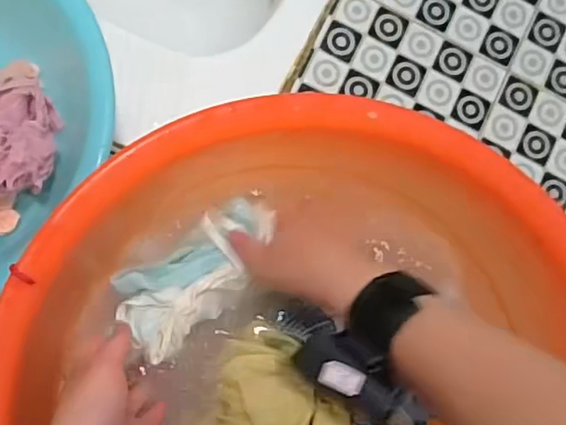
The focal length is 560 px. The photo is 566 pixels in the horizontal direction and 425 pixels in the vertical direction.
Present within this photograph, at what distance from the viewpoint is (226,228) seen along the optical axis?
482 mm

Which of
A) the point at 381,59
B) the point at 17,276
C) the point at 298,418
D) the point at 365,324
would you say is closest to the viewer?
the point at 17,276

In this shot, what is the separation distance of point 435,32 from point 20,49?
405mm

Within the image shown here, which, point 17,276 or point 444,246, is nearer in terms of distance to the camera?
point 17,276

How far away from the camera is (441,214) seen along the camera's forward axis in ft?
1.613

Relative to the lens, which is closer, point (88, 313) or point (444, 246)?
point (88, 313)

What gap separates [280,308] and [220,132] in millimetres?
176

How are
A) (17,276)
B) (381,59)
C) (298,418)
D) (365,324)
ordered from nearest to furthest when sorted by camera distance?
(17,276) → (365,324) → (298,418) → (381,59)

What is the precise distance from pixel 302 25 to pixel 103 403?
0.406 meters

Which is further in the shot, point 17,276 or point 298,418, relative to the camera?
point 298,418

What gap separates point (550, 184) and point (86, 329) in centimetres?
47.1

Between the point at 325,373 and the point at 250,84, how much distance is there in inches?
11.99

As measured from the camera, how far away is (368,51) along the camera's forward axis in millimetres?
588

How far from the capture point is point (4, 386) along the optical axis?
13.05 inches

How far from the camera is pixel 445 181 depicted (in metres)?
0.466

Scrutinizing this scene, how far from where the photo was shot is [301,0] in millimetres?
579

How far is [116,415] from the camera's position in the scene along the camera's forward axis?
0.344 m

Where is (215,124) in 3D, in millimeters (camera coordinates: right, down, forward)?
(-49, -62, 398)

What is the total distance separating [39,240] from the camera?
0.346m

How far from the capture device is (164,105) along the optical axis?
54.4 centimetres

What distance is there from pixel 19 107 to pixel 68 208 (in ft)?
0.489

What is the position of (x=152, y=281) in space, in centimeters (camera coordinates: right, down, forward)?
(-11.2, 5.9, 46.2)

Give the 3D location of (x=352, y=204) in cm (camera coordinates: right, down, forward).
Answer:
(5.7, -0.6, 49.7)
